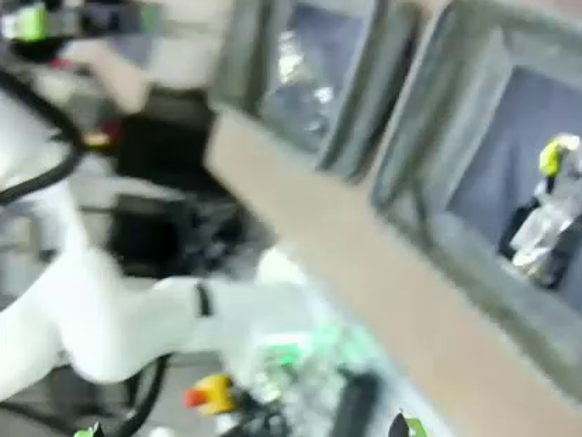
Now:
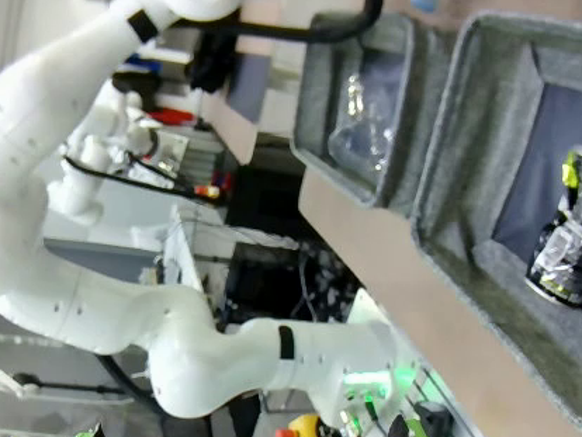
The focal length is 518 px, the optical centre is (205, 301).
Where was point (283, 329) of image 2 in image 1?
[200, 288]
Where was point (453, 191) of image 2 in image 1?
[408, 162]
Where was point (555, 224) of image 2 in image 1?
[530, 207]
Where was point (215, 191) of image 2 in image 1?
[103, 140]
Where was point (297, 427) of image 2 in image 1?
[206, 387]
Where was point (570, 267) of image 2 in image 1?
[548, 250]
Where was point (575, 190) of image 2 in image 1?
[553, 177]
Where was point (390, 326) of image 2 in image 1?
[305, 287]
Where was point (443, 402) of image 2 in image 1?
[368, 364]
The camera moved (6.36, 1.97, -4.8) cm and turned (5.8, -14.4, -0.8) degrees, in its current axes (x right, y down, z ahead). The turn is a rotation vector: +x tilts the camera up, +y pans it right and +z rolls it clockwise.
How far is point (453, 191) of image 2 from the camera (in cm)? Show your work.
Same point in image 1: (408, 162)
Lens distortion: too large to triangulate
Depth ≈ 43.0 cm
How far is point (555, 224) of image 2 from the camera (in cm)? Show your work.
Same point in image 1: (530, 207)
Lens distortion: too large to triangulate
Depth ≈ 30.6 cm
